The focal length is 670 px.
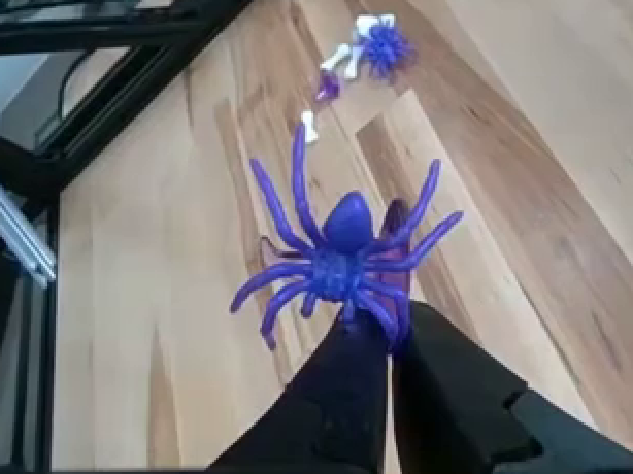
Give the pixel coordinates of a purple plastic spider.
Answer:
(337, 258)

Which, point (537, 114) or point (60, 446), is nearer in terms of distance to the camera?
point (537, 114)

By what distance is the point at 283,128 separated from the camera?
0.468 metres

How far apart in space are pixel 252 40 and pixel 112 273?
223 millimetres

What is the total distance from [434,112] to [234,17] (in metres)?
0.282

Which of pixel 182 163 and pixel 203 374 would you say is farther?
pixel 182 163

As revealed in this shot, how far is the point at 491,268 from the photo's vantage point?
31.1cm

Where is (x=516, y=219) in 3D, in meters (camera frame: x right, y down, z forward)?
(0.095, -0.008, 0.312)

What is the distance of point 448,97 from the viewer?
0.374m

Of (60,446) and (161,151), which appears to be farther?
(161,151)

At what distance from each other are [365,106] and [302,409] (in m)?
0.367

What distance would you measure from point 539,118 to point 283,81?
0.726 feet

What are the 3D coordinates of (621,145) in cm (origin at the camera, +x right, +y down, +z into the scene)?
(13.6, -4.1, 29.1)

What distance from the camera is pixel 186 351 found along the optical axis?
43.9 cm

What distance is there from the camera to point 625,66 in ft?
1.000

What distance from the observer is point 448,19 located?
1.312 feet

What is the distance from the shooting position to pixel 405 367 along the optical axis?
88mm

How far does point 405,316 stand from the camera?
0.323ft
